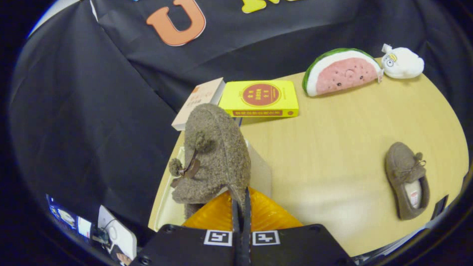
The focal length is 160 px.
**Question:** Seen from the camera, which direction should I sweep my arm to get from the yellow book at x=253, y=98 over to the watermelon-slice plush: left or right?
A: left
B: right
**Answer:** B: right

**Question:** Which one, the watermelon-slice plush or the yellow book, is not the rightmost of the two?
A: the watermelon-slice plush
B: the yellow book
**Answer:** B: the yellow book

